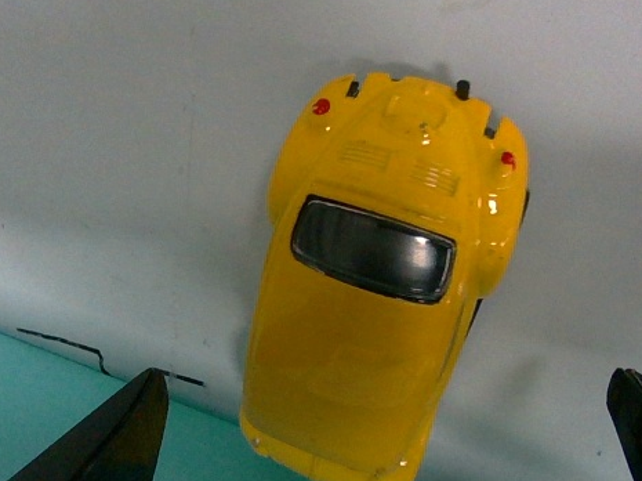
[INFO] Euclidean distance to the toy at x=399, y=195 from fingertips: 3.4 cm.
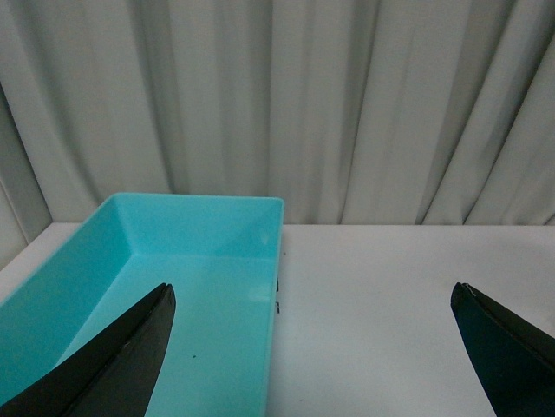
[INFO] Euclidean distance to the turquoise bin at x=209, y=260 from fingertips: 42.5 cm.
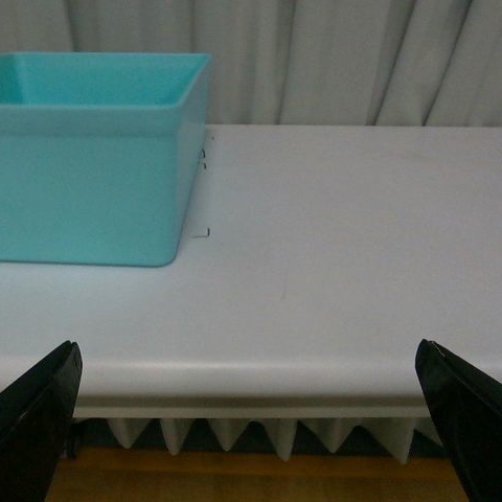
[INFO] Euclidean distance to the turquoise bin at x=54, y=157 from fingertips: 21.3 cm.
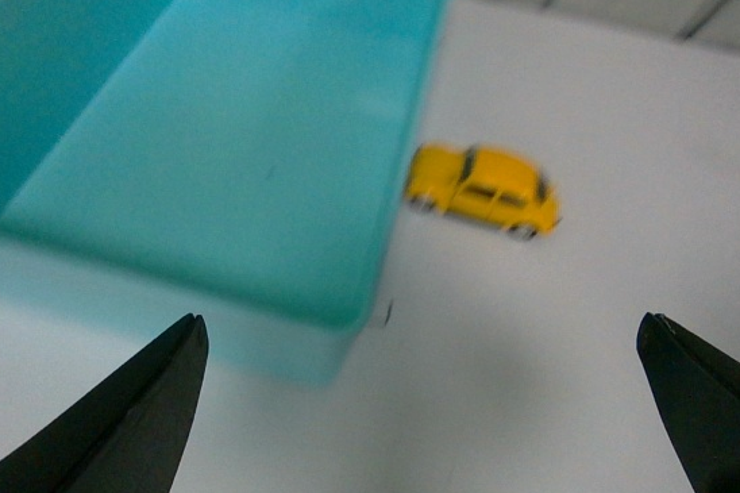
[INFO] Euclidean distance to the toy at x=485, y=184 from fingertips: 25.0 cm.
